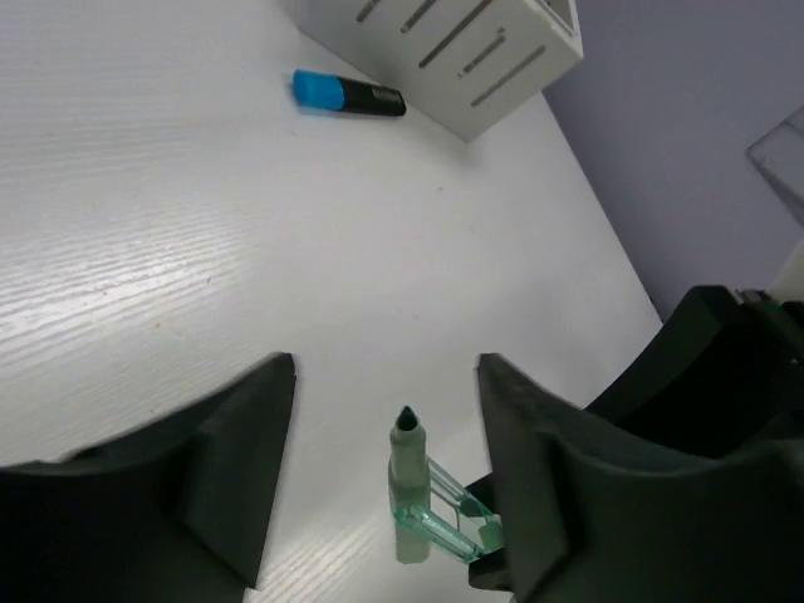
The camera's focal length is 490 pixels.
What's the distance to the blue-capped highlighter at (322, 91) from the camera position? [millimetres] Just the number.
344
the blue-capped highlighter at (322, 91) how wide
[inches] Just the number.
0.9
